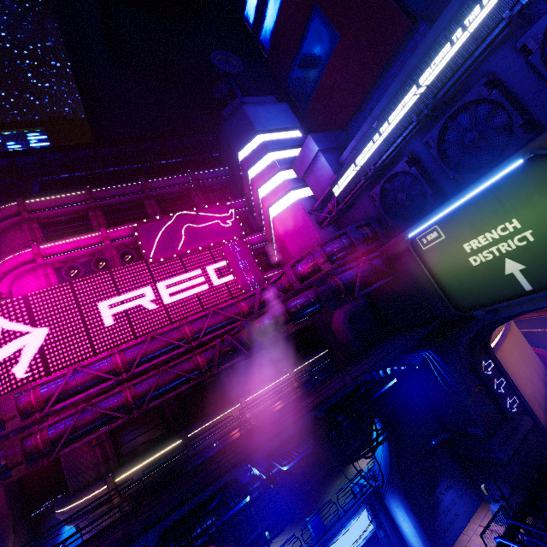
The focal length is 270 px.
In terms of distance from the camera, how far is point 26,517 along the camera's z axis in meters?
25.3

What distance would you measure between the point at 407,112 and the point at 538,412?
2430cm

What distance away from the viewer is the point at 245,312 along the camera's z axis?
2392 centimetres

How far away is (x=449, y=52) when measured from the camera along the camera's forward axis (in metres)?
13.5

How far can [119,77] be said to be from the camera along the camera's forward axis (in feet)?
154

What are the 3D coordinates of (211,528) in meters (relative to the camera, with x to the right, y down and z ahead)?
(-1.88, 7.74, 8.30)

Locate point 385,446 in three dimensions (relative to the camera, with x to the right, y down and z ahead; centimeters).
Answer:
(748, 1161, 1834)

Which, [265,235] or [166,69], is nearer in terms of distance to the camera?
[265,235]

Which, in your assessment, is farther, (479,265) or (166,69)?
(166,69)

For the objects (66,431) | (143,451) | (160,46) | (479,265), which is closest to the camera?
(479,265)

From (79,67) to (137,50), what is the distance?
12.1 meters

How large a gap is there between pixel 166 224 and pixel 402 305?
71.6 feet

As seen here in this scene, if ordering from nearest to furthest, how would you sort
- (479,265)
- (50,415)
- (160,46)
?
(479,265)
(50,415)
(160,46)

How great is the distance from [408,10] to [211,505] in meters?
34.7

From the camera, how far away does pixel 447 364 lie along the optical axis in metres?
18.5

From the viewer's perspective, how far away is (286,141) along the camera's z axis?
29781 millimetres

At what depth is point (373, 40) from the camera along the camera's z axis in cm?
2425

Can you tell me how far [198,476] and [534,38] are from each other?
24784mm

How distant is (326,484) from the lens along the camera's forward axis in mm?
22562

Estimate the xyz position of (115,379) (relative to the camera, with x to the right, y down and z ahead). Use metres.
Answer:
(-10.76, 7.20, 18.66)

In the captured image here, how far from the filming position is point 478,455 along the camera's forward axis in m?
18.1

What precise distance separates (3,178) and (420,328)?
36893 millimetres
